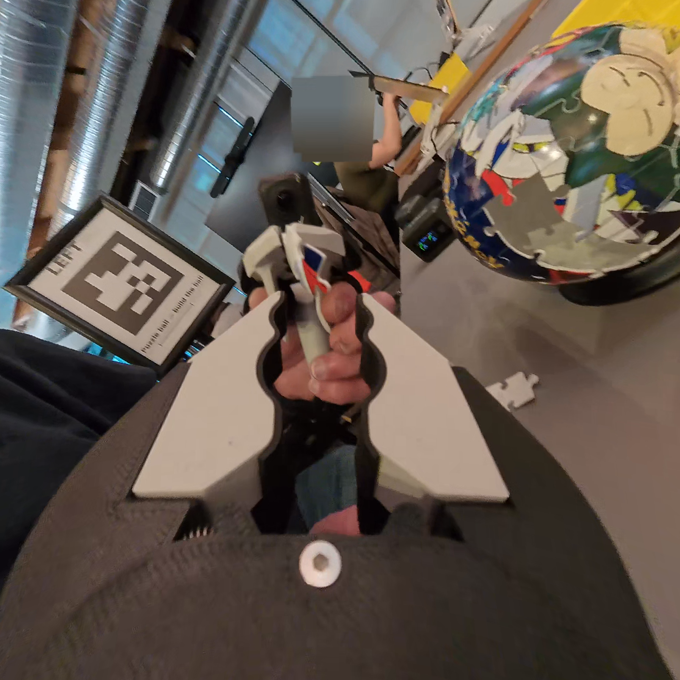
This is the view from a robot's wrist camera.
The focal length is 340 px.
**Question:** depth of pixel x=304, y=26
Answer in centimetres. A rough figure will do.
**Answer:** about 386 cm

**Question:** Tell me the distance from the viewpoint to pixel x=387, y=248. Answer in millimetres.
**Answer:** about 2134 mm

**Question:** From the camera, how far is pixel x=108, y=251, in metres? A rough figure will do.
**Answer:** about 0.62 m

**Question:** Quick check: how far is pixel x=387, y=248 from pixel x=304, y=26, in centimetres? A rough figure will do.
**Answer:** about 363 cm

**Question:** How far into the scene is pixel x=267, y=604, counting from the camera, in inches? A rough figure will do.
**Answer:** about 2 in

